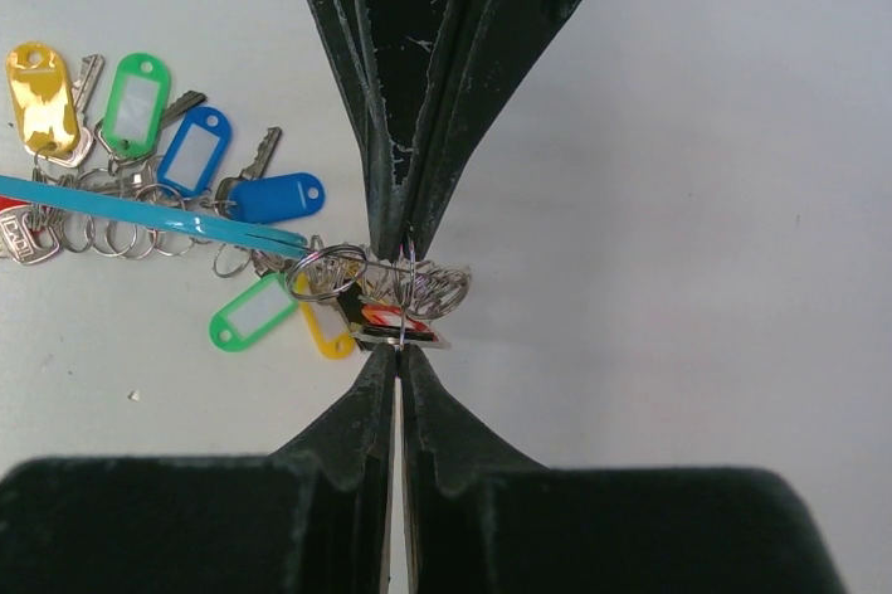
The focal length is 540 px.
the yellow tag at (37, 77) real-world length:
0.050 meters
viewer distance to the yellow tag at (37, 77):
0.234 meters
